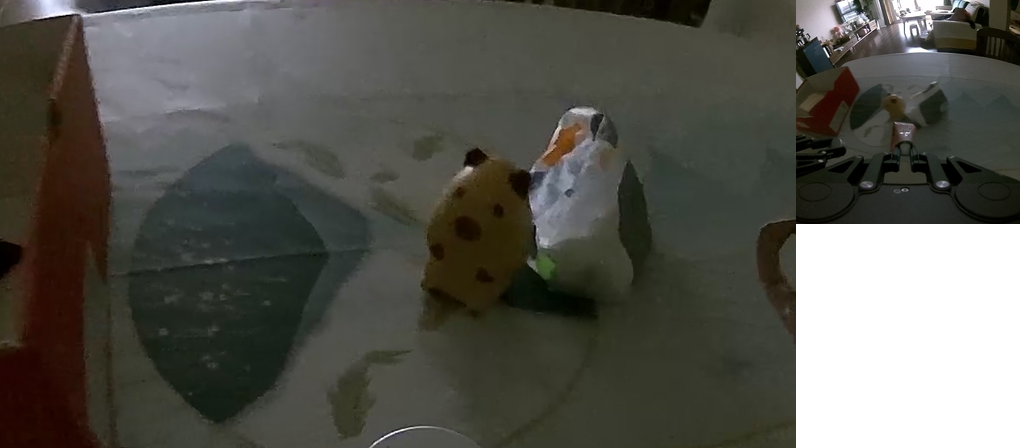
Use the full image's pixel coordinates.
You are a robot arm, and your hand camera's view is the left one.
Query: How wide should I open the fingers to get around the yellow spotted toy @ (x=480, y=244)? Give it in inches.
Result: Roughly 2.0 inches.
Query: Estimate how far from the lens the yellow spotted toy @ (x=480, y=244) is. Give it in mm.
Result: Around 282 millimetres.
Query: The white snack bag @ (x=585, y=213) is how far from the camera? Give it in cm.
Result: I'd estimate 29.4 centimetres.
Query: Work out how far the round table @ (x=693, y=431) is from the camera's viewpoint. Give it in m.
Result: It's about 0.290 metres away.
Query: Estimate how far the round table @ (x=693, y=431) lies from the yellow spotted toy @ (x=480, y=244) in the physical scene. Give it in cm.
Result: The distance is about 13.5 centimetres.
